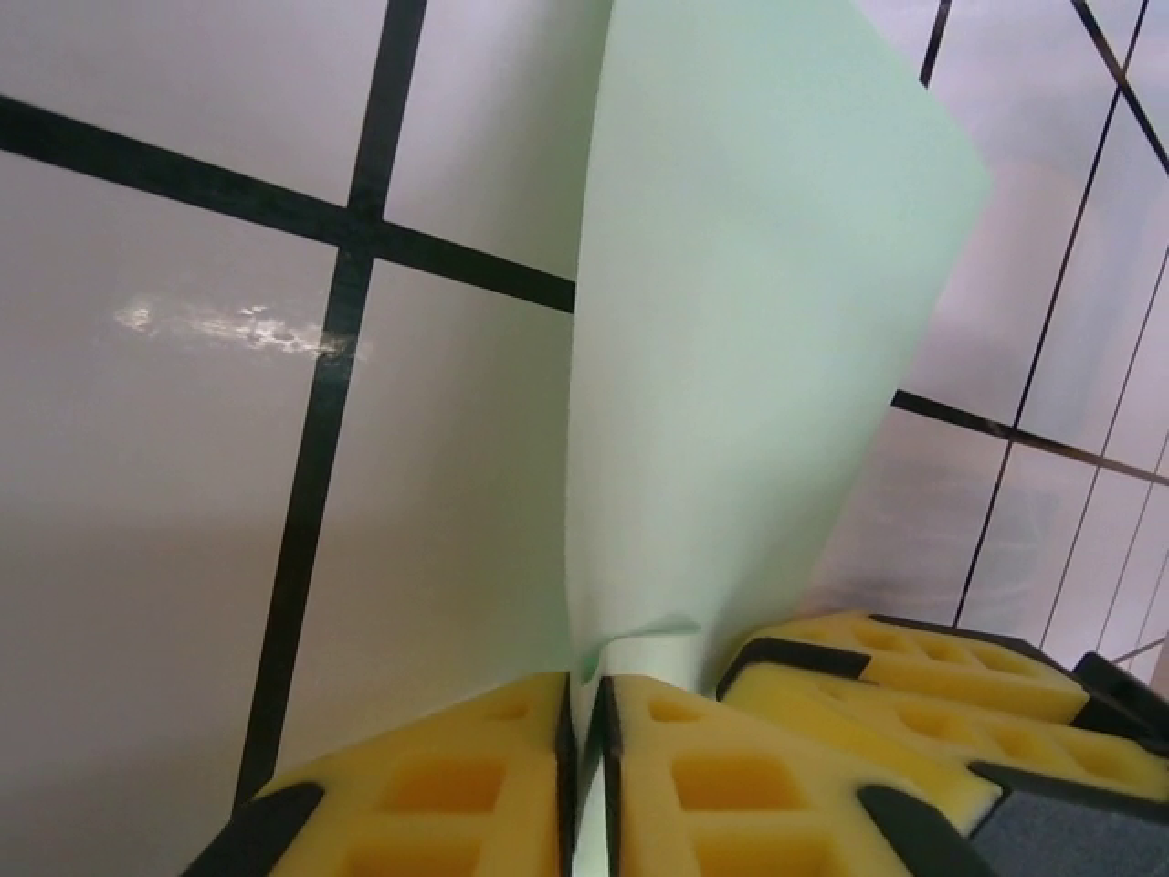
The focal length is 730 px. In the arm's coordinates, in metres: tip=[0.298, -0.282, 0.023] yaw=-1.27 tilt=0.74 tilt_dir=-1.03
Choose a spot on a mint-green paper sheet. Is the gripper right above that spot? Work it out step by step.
Mint-green paper sheet: at (786, 192)
Spot straight below the gripper: (526, 658)
Error right in the image ≈ 0.051 m
Error up in the image ≈ 0.065 m
Image right, in the arm's axes = (cos(yaw), sin(yaw)) = (cos(-1.27), sin(-1.27)) = (0.296, -0.955)
Image up, in the arm's axes = (-sin(yaw), cos(yaw)) = (0.955, 0.296)
Move = error right * image right + error up * image up = 0.051 * (0.296, -0.955) + 0.065 * (0.955, 0.296) = (0.077, -0.029) m
Goal = tip + move = (0.298, -0.282) + (0.077, -0.029) = (0.375, -0.311) m
Length of the move = sqrt(0.077^2 + (-0.029)^2) = 0.082 m
Lined up (within 0.02 m)? 0.082 >= 0.02, so no
